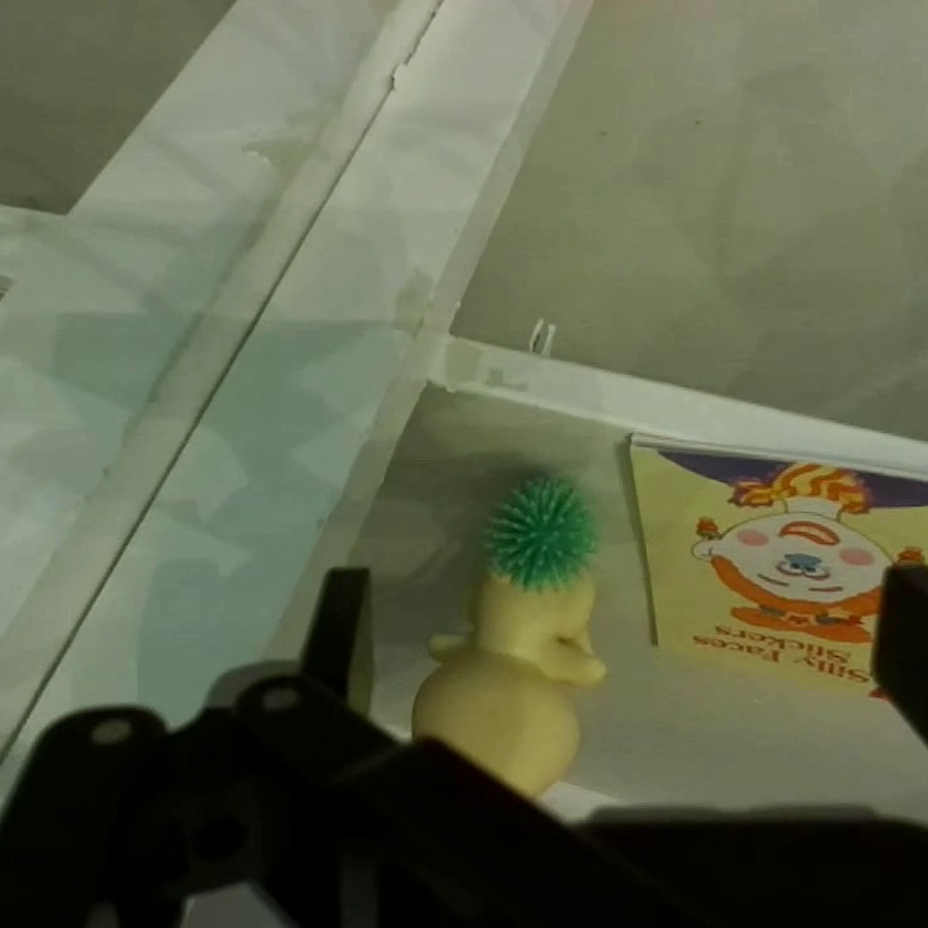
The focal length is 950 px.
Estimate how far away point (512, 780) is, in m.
0.315
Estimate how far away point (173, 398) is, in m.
0.236
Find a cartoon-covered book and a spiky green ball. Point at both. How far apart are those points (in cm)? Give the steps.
Cartoon-covered book: pixel (776, 532), depth ~ 30.2 cm
Spiky green ball: pixel (541, 530), depth ~ 30.9 cm
Difference across the image ~ 7.4 cm
Depth difference = 30.9 - 30.2 = 0.7 cm
Total distance = sqrt(difference across the image**2 + depth difference**2) = sqrt(7.4**2 + 0.7**2) = 7.4 cm
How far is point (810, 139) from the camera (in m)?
0.497
